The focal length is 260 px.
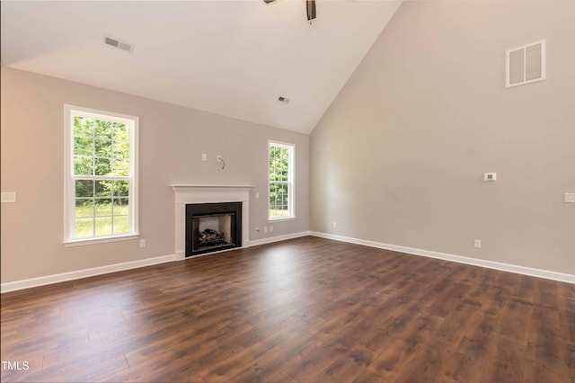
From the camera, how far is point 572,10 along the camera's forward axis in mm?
3312

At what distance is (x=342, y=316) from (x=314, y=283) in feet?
2.72

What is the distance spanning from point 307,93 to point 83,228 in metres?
4.44

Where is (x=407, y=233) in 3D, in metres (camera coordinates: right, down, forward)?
(2.23, 0.78, 4.82)

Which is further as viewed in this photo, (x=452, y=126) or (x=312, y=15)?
(x=452, y=126)

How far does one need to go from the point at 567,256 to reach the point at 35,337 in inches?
221

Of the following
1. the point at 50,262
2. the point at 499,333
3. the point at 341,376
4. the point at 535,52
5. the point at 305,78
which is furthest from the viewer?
the point at 305,78

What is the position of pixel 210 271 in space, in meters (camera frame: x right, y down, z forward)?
(-1.10, 1.16, 3.73)

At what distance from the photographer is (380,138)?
204 inches

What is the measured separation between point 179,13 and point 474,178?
187 inches

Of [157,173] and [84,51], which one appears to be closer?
[84,51]

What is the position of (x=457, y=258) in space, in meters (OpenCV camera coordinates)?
(2.78, 1.09, 4.24)

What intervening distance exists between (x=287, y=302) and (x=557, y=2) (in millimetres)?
5113

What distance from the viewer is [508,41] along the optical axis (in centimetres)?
375

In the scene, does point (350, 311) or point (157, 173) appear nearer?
point (350, 311)

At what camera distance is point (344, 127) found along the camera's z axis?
5793mm

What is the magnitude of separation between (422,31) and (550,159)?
9.33 feet

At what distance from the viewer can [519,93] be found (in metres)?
3.69

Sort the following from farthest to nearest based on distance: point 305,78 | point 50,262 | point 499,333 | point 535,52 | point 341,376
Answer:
point 305,78 > point 535,52 > point 50,262 > point 499,333 > point 341,376

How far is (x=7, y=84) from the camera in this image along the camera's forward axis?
0.66 metres

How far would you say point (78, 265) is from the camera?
10.7 feet

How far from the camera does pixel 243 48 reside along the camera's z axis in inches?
154

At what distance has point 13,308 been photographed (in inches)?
25.8
